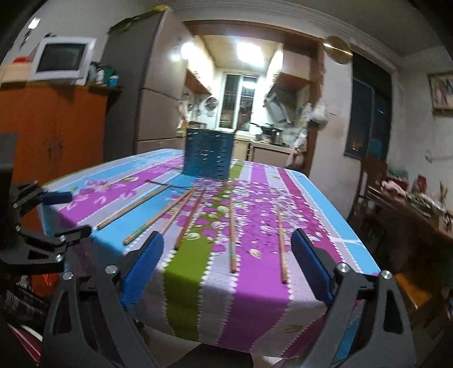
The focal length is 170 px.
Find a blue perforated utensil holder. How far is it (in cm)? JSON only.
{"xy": [208, 154], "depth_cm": 48.9}
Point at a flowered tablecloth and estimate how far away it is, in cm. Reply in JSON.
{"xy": [254, 300], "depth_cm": 15.4}
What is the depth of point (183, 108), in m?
2.911
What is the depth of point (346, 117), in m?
1.384
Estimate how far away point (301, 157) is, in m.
1.619
